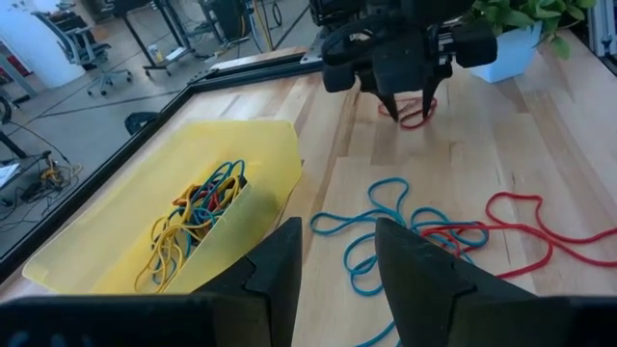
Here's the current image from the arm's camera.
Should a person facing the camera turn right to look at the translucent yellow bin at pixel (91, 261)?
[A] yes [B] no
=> A
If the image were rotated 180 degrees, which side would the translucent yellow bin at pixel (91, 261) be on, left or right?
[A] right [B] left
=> A
